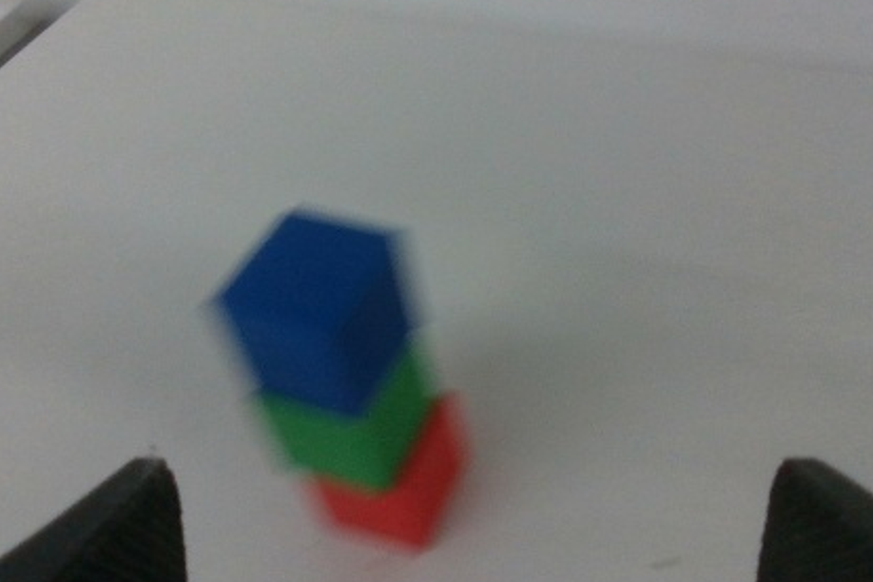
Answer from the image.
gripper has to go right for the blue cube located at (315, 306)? No
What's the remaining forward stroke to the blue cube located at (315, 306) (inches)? 8.0 inches
